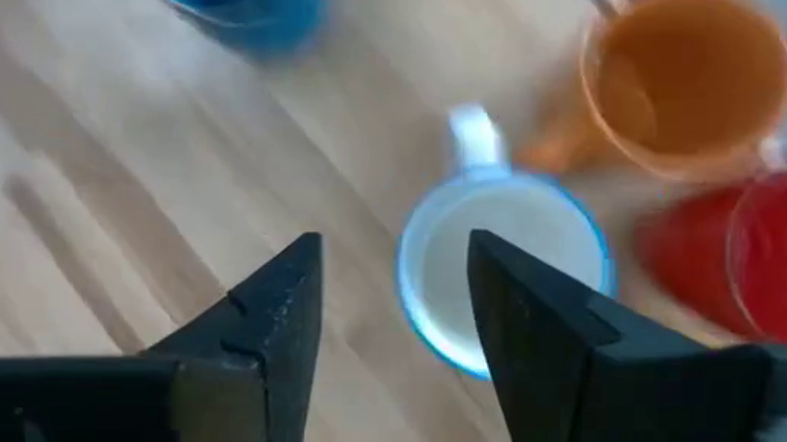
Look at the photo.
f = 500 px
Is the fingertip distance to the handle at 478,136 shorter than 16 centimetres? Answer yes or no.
Yes
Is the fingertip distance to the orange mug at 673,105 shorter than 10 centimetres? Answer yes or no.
No
